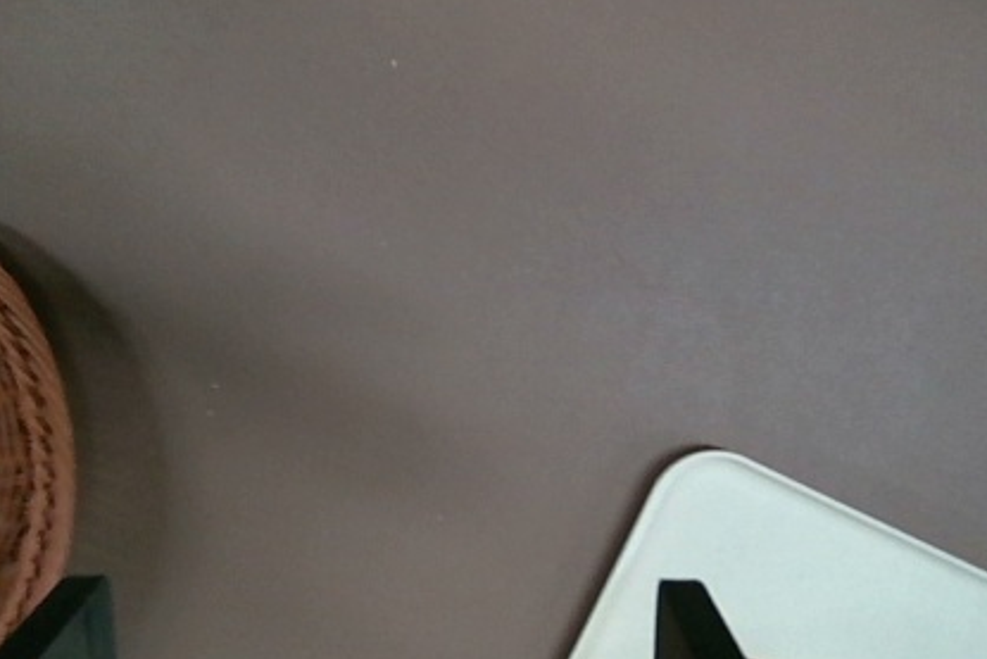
[request] What planar move lines the claw up with the tray seen at (883,614), no forward motion?
A: 22.8 centimeters right; 15.8 centimeters down
B: 22.8 centimeters left; 15.8 centimeters down
C: 22.8 centimeters right; 15.8 centimeters up
D: 22.8 centimeters left; 15.8 centimeters up
[reply] A
[request] How far to go forward till I'm level with the tray seen at (883,614)?
A: 55.6 centimeters
B: 27.8 centimeters
[reply] B
